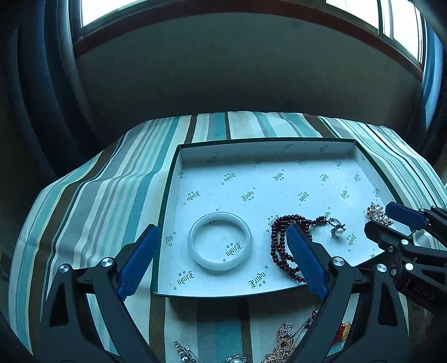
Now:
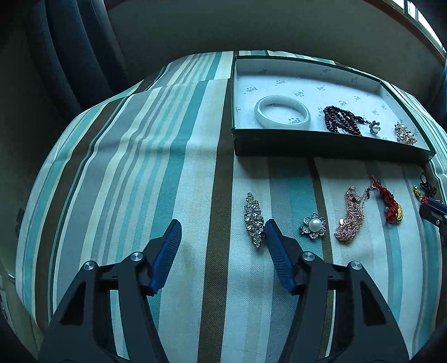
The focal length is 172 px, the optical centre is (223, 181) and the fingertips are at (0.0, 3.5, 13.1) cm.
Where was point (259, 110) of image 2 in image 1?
[192, 242]
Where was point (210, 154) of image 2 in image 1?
[145, 291]
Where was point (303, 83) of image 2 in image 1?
[258, 172]
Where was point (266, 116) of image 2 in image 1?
[199, 253]
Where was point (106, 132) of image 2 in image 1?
[63, 232]
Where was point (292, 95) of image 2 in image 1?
[238, 204]
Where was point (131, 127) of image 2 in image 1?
[81, 237]
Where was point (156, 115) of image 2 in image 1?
[101, 227]
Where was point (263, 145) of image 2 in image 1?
[187, 298]
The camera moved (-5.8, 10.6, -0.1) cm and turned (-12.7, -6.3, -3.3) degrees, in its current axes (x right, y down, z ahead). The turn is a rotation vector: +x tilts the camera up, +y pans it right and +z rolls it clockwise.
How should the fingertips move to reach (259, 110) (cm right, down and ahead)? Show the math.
In image 1: (192, 242)
Lens distortion: too large to triangulate
Depth ≈ 18.3 cm
Right of the camera ≈ 4.2 cm
Down from the camera ≈ -8.2 cm
Offset = (right, down, depth) − fingertips = (4.2, -8.2, 18.3) − (0.0, 3.5, 13.1) = (4.2, -11.7, 5.2) cm
Would the fingertips close on that exact spot? no
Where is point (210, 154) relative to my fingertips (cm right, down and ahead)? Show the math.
In image 1: (145, 291)
Lens distortion: too large to triangulate
Depth ≈ 17.1 cm
Right of the camera = (x − centre x) × depth ÷ focal length = (210 − 223) × 17.1 ÷ 172 = -1.3 cm
Down from the camera = (y − centre y) × depth ÷ focal length = (154 − 181) × 17.1 ÷ 172 = -2.7 cm
Offset = (right, down, depth) − fingertips = (-1.3, -2.7, 17.1) − (0.0, 3.5, 13.1) = (-1.3, -6.2, 4.0) cm
Would the fingertips close on that exact spot? no
